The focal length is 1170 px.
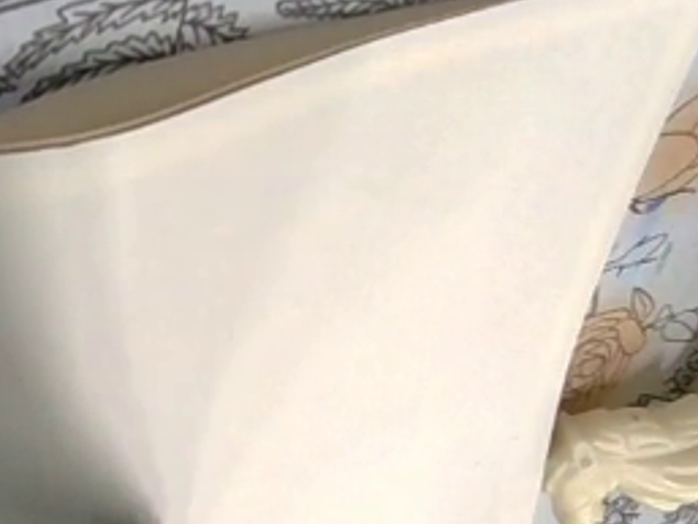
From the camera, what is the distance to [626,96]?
0.143 metres

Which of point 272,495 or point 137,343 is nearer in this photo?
point 137,343

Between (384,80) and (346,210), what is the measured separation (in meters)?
0.015

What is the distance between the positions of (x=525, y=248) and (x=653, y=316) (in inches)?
1.74

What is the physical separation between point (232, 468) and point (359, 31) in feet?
0.186

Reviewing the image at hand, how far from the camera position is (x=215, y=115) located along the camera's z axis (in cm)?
10.7

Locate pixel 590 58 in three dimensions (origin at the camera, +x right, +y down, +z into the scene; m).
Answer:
(0.025, -0.021, 0.135)

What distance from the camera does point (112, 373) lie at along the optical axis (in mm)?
119

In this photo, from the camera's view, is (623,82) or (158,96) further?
(623,82)

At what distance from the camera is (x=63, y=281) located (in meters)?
0.107

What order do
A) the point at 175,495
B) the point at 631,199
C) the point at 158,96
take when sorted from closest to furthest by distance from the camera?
the point at 158,96
the point at 175,495
the point at 631,199

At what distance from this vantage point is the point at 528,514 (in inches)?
7.62

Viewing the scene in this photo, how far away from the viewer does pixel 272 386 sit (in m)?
0.138

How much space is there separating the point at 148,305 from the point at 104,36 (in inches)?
1.17

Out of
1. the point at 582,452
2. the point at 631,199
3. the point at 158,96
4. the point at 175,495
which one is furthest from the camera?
the point at 582,452

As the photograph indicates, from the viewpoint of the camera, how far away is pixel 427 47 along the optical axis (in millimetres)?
119

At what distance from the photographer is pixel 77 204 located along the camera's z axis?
0.103 meters

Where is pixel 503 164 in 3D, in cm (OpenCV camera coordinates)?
(1.6, -1.0, 13.7)

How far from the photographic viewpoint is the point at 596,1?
130 millimetres

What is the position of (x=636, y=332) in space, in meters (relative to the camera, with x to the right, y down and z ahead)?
(0.042, 0.011, 0.185)

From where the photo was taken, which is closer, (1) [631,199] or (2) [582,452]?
(1) [631,199]

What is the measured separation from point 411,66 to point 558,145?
28 mm

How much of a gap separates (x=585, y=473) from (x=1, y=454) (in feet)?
0.336
